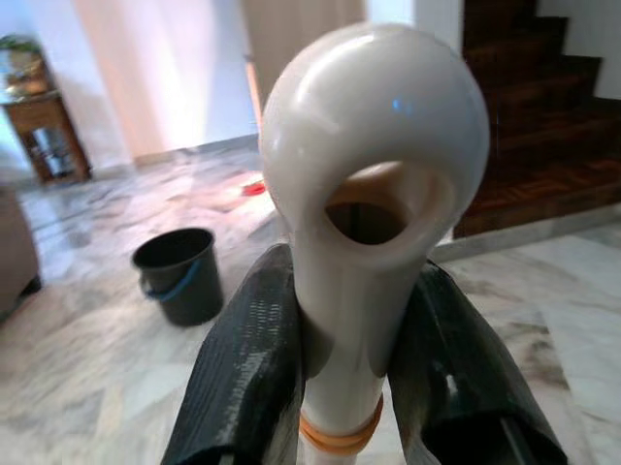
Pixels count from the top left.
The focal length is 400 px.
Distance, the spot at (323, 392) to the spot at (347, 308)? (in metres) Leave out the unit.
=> 0.032
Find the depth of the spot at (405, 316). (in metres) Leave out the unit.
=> 0.073
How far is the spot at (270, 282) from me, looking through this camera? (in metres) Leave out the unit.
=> 0.070
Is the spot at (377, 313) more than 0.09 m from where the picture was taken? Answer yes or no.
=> No.
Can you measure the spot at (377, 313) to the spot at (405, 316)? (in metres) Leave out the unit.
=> 0.010
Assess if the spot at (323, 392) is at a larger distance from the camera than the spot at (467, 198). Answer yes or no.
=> Yes.
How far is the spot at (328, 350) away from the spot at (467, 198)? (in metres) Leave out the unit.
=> 0.036
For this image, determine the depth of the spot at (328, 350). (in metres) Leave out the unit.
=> 0.073
